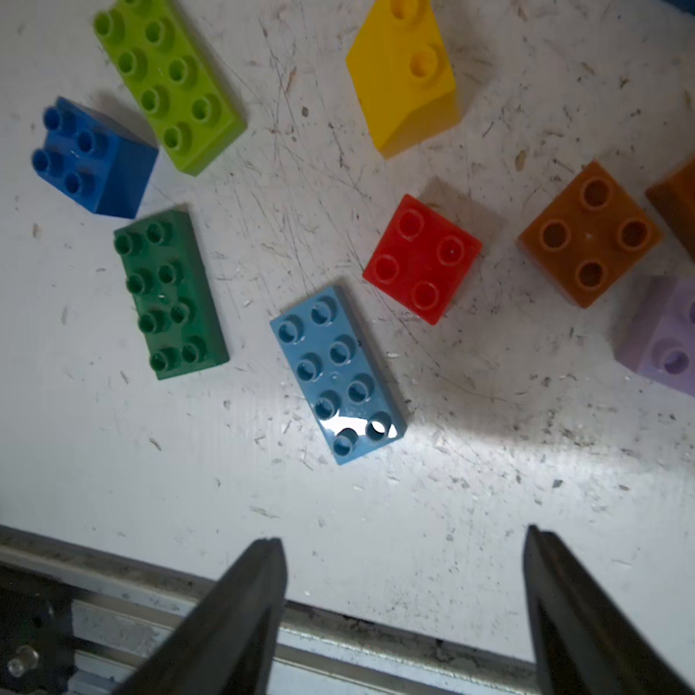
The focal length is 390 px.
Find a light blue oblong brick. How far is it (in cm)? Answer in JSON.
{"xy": [335, 374], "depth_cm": 15.9}
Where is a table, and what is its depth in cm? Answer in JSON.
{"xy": [554, 512], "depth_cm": 16.0}
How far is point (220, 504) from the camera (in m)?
0.187
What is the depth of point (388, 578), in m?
0.177
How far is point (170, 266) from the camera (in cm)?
16.6
